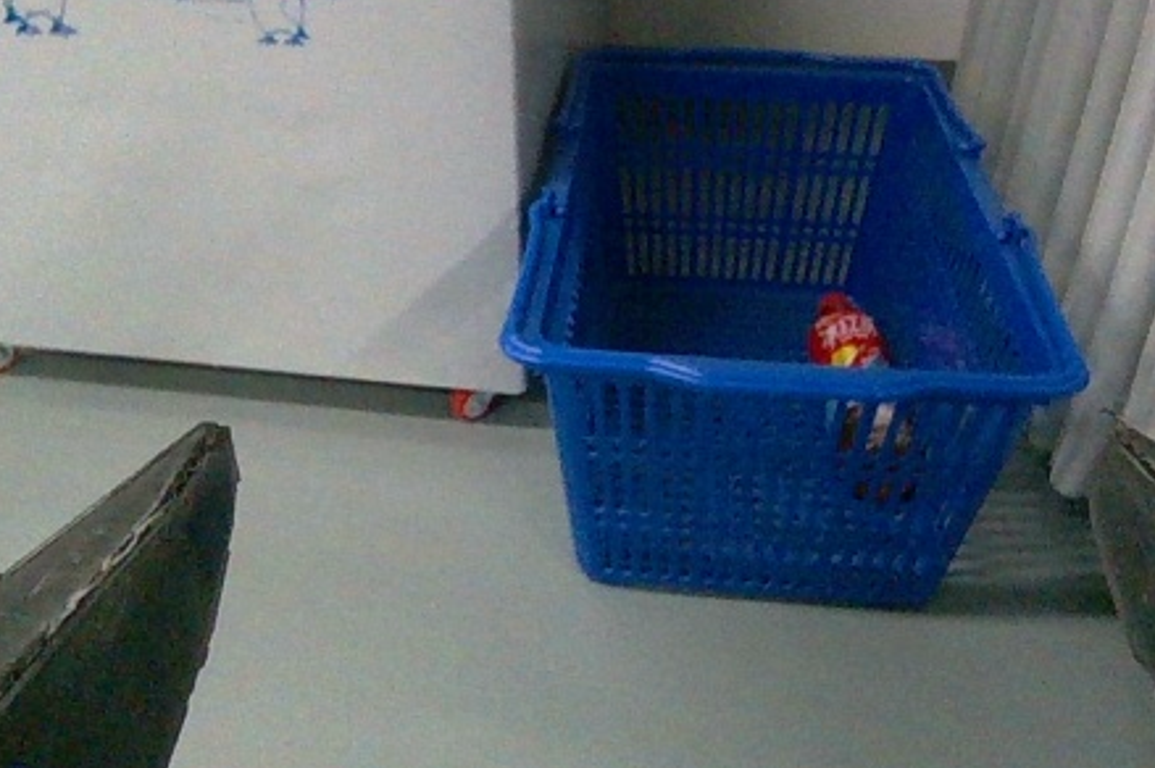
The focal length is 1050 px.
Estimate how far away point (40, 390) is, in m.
0.94
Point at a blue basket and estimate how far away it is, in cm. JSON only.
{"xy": [756, 493], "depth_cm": 70.2}
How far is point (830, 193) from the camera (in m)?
1.01
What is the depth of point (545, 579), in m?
0.78
